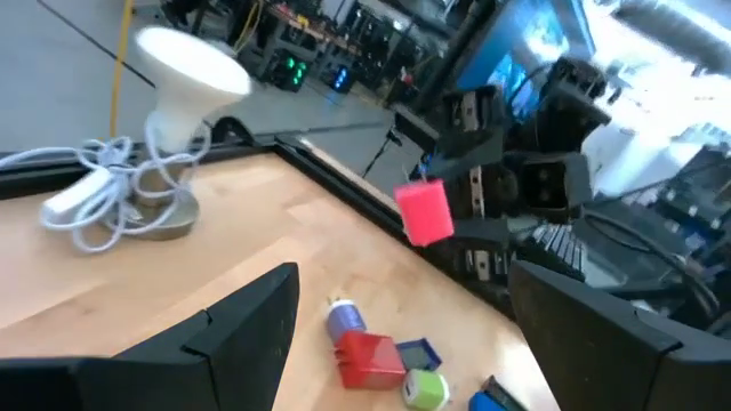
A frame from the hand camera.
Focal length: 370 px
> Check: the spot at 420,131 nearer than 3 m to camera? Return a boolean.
True
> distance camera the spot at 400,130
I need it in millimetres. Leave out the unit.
1160
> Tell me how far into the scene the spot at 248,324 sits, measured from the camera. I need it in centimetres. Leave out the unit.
7.2
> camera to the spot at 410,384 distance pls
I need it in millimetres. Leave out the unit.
350
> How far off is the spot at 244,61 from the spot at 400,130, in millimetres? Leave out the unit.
3797
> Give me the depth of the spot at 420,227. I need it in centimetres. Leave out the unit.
25.7
